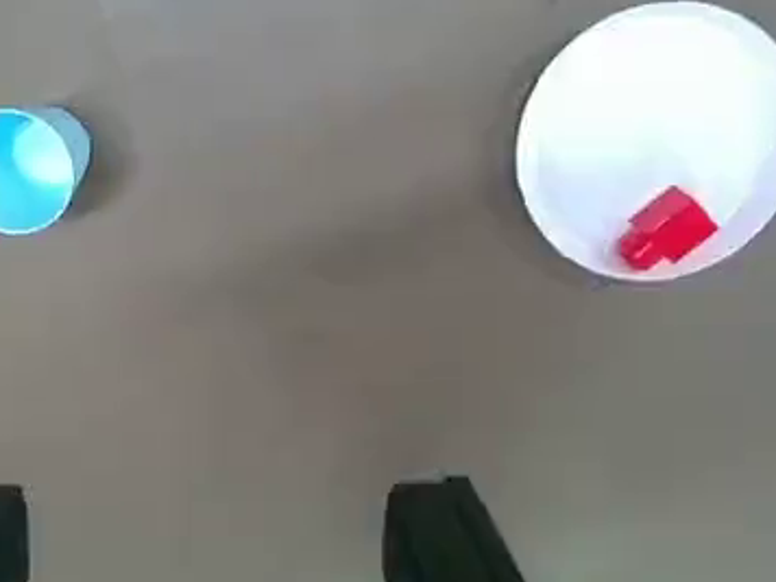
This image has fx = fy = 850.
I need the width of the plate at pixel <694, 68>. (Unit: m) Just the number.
0.186

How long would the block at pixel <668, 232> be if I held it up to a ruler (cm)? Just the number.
6.2

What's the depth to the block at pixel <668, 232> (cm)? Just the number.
55.0

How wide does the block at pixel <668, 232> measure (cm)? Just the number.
4.4

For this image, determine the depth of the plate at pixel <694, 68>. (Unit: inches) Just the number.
21.3

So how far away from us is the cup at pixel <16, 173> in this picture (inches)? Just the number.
22.0

